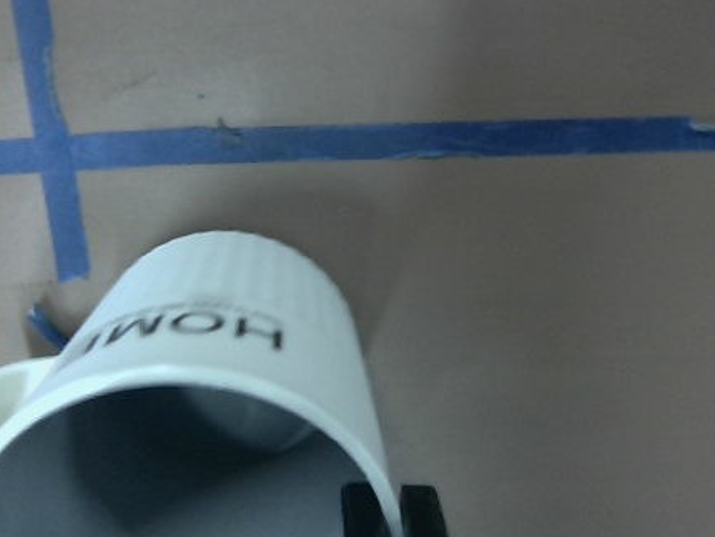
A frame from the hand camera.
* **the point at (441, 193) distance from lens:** 21.9 centimetres
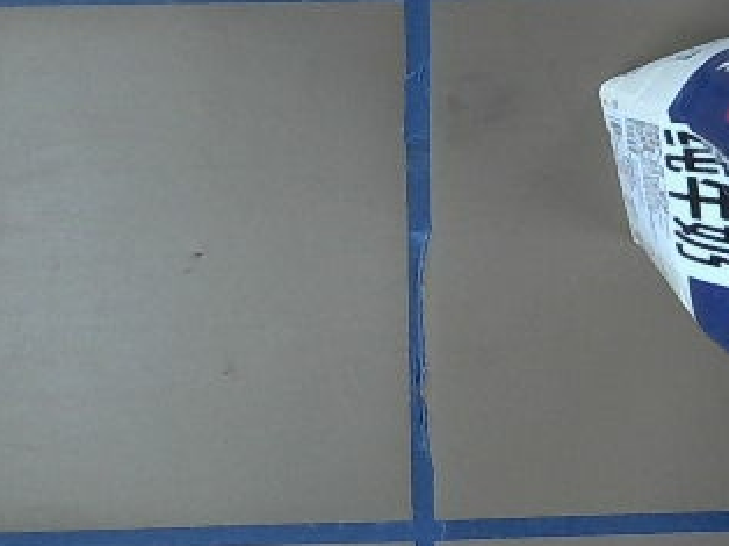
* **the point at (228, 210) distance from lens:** 45.5 centimetres
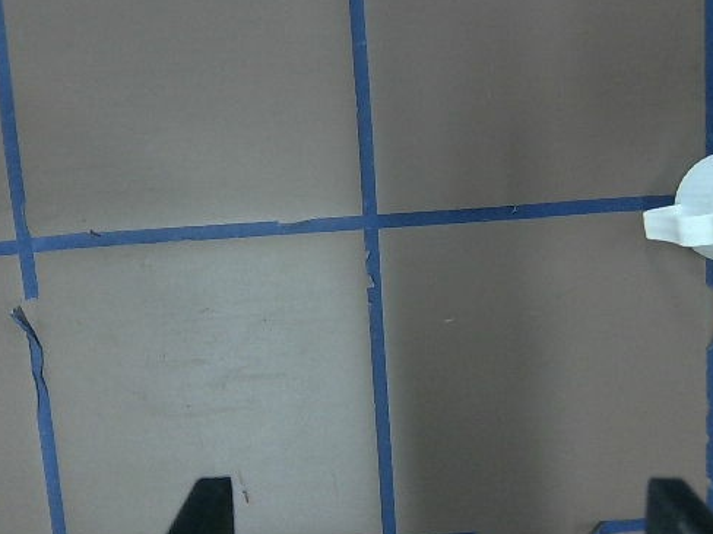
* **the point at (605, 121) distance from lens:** 46.0 centimetres
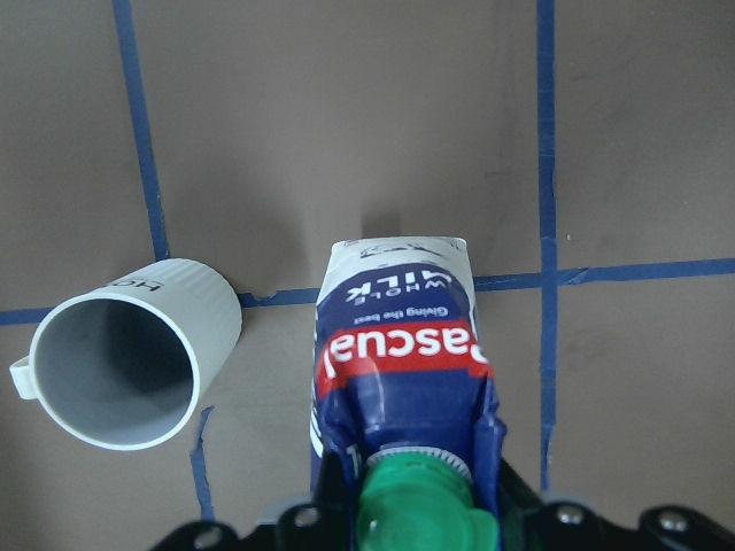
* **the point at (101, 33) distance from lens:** 31.1 centimetres
